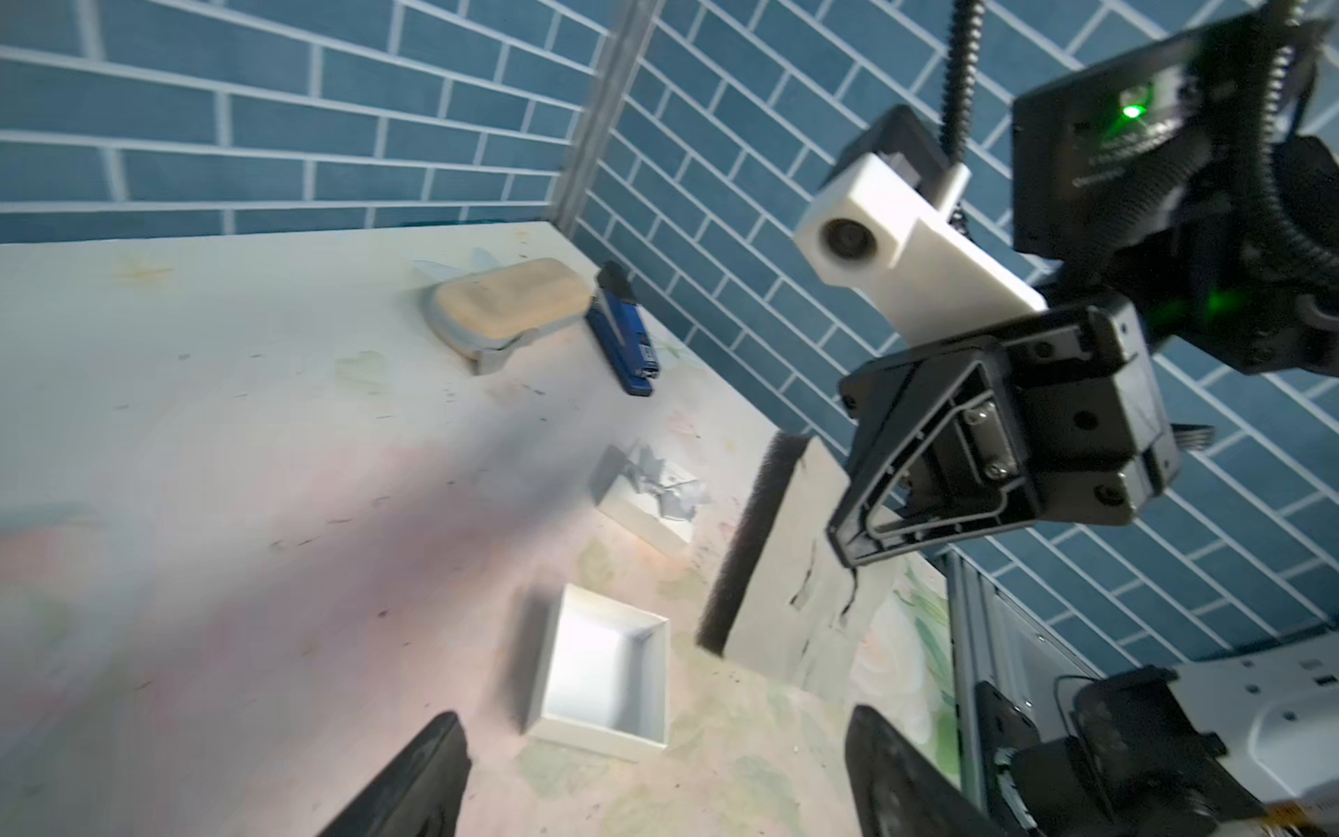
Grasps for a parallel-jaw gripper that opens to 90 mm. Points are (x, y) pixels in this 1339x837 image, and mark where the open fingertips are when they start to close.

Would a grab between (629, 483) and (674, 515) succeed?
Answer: No

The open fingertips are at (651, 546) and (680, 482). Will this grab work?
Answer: Yes

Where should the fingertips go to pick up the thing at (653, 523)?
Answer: [[607, 469], [695, 528]]

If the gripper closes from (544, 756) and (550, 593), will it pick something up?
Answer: Yes

